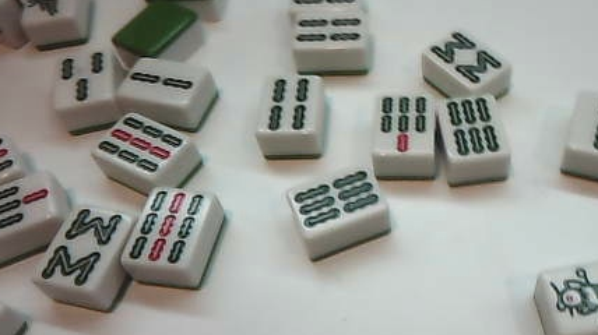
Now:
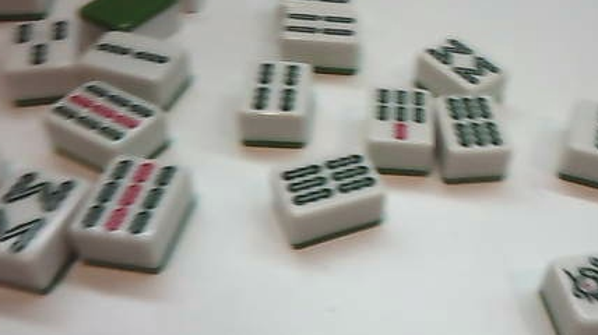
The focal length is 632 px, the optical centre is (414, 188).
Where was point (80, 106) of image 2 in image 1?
[120, 140]
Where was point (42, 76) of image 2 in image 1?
[88, 109]
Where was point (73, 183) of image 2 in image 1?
[120, 217]
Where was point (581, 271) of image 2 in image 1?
[567, 283]
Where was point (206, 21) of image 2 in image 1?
[227, 30]
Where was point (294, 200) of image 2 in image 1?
[306, 222]
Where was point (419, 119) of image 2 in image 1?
[421, 128]
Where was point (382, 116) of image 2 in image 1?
[385, 128]
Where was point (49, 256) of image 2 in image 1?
[108, 283]
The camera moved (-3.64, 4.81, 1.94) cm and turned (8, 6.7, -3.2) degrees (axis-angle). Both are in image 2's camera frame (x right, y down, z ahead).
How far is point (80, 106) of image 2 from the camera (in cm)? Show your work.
Same point in image 1: (120, 140)
Lens distortion: small
Without the rotation = (120, 140) rotated by (-8, -6.7, 3.2) degrees = (26, 209)
Parallax in y = 209 - 106 = 103 px
Pixels from centre = 209 - 188 = 21 px
Depth = (focal length * move down - pixels from centre * move ahead) / parallax = (632 * 4.81 - 21 * 1.94) / 103 = (3039.92 - 40.74) / 103 = 2999.18 / 103 = 29.1 cm
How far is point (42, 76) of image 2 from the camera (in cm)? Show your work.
Same point in image 1: (88, 109)
Lens distortion: small
Without the rotation = (88, 109) rotated by (-8, -6.7, 3.2) degrees = (-5, 174)
Parallax in y = 174 - 76 = 98 px
Pixels from centre = 174 - 188 = -14 px
Depth = (focal length * move down - pixels from centre * move ahead) / parallax = (632 * 4.81 - (-14) * 1.94) / 98 = (3039.92 - (-27.16)) / 98 = 3067.08 / 98 = 31.3 cm
